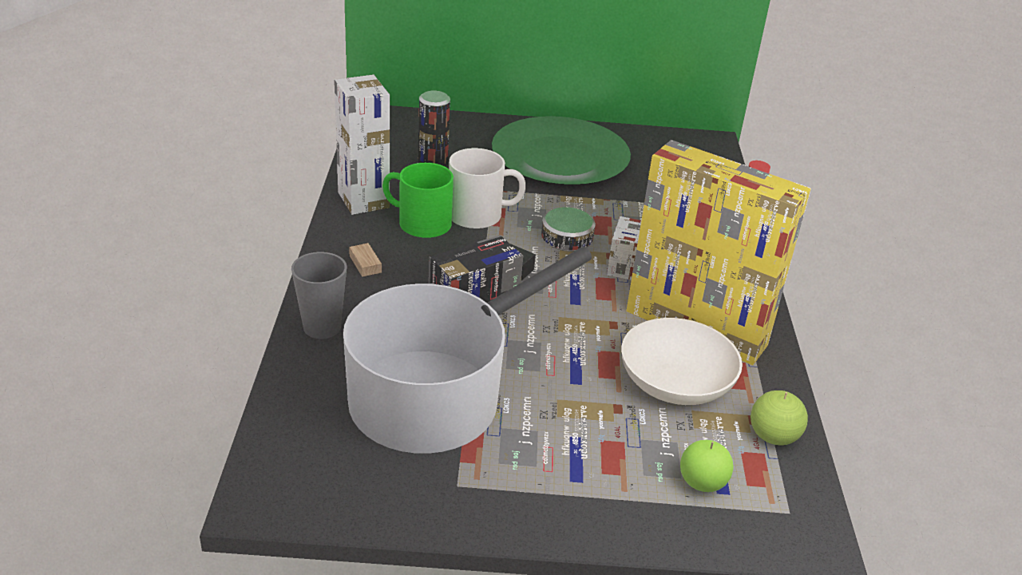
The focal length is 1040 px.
Depth ordering question: the mug at x=423, y=204 in front of the plate at x=561, y=149 relative to the camera?
(A) No (B) Yes
-> (B) Yes
How far away from the viewer does the box at x=478, y=267 sit?
(A) 456cm (B) 148cm (C) 800cm (D) 259cm
-> (B) 148cm
Is the surface at x=1008, y=276 or is the can at x=568, y=228 the farther one from the camera?
(A) the can at x=568, y=228 (B) the surface at x=1008, y=276
-> (B) the surface at x=1008, y=276
In this picture, how far from the camera is the surface at x=737, y=150?
(A) 198cm (B) 433cm
-> (A) 198cm
Out of the surface at x=769, y=280 and the surface at x=441, y=168, which is closer in?
(A) the surface at x=441, y=168 (B) the surface at x=769, y=280
-> (B) the surface at x=769, y=280
